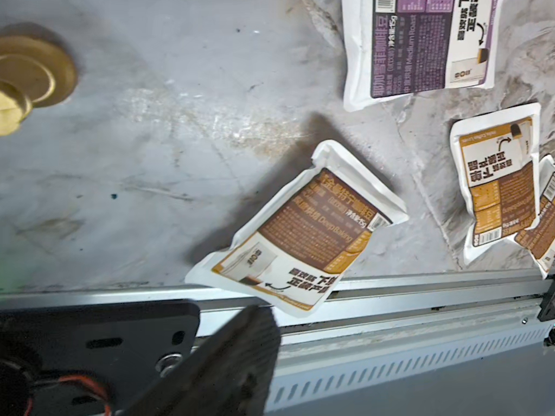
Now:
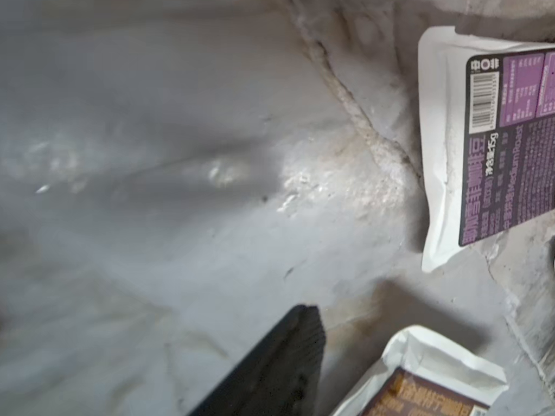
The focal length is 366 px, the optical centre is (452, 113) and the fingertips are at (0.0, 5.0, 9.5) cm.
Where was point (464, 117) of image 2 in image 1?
out of view
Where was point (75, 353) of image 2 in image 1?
[116, 104]
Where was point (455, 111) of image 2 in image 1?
out of view
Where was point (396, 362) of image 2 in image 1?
[322, 164]
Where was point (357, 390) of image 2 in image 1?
[294, 179]
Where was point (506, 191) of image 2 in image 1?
[405, 63]
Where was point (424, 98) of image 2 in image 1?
out of view
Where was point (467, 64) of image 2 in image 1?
out of view
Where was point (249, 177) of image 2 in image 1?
[229, 13]
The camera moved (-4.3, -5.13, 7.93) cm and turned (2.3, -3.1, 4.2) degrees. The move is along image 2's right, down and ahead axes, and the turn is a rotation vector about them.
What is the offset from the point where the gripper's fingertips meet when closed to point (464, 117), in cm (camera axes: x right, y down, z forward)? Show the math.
Same point in image 1: out of view, so can't triangulate
Depth by eye ≈ 13.8 cm
Right of the camera = (x − centre x) × depth / focal length = (464 − 452) × 13.8 / 366 = 0.5 cm
Down from the camera = (y − centre y) × depth / focal length = (117 − 113) × 13.8 / 366 = 0.2 cm
Offset = (right, down, depth) − fingertips = (0.5, 0.2, 13.8) − (0.0, 5.0, 9.5) = (0.5, -4.8, 4.3) cm
Would closing now pinch that exact spot? no
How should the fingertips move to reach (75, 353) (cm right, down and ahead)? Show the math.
Same point in image 1: (116, 104)
Lens distortion: small
With the camera's turn undone = (116, 104) rotated by (-2.3, 3.1, -4.2) degrees = (151, 142)
Shift in y = 142 − 353 = -211 px
Pixels from centre = 142 − 113 = 29 px
Depth = (focal length × move down − pixels from centre × move ahead) / shift = (366 × (-5.13) − 29 × 7.93) / (-211) = (-1877.58 − 229.97) / (-211) = -2107.55 / (-211) = 10.0 cm
Right of the camera ≈ -10.3 cm
Down from the camera ≈ 6.1 cm
Offset = (right, down, depth) − fingertips = (-10.3, 6.1, 10.0) − (0.0, 5.0, 9.5) = (-10.3, 1.1, 0.5) cm
Would closing now pinch that exact spot? no
